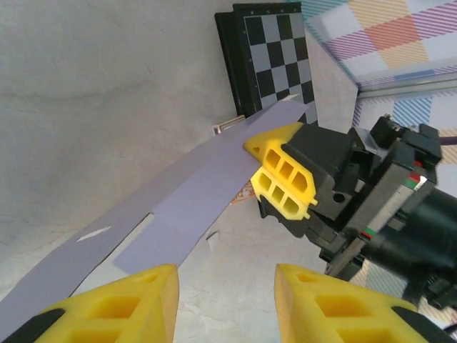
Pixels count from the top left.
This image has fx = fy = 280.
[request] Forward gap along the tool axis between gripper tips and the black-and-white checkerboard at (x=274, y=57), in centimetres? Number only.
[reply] 42.9
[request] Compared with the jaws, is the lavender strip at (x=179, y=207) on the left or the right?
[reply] left
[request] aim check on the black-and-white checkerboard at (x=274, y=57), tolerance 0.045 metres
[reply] nope
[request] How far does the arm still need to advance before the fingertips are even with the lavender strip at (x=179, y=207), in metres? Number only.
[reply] 0.055
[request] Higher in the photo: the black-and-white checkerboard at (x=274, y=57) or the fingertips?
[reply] the black-and-white checkerboard at (x=274, y=57)
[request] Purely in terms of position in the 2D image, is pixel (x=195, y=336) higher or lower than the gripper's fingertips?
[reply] lower
